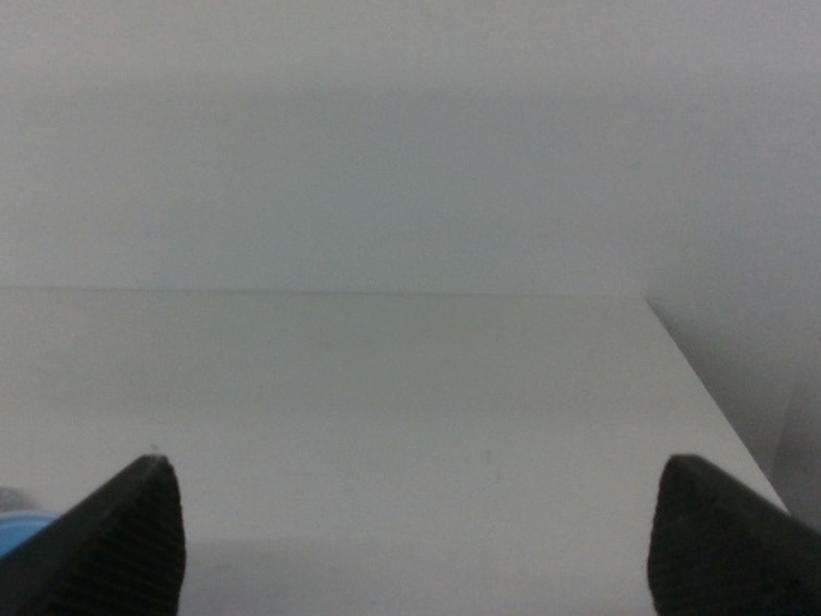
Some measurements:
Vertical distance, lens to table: 27 centimetres
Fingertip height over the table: 19 centimetres
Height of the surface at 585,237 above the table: 6 centimetres
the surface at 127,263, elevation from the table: 3 centimetres
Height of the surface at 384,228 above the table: 7 centimetres
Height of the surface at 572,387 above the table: 0 centimetres
